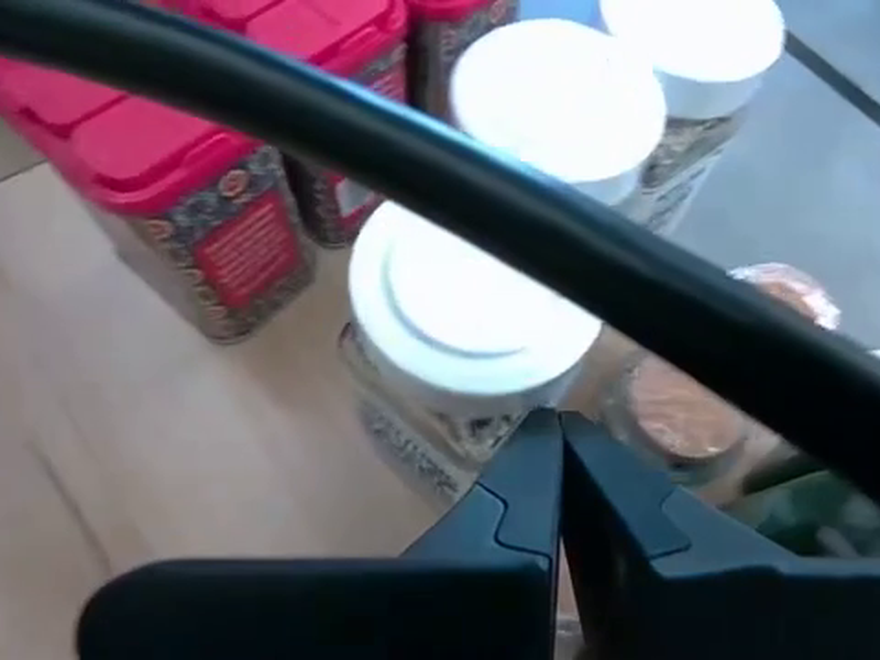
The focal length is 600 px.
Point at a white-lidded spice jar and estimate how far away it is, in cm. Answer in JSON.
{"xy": [558, 101], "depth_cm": 11.9}
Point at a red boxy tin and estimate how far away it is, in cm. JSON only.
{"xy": [184, 186], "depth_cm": 13.7}
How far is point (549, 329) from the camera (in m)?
0.097
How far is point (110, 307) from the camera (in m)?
0.202
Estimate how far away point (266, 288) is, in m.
0.191
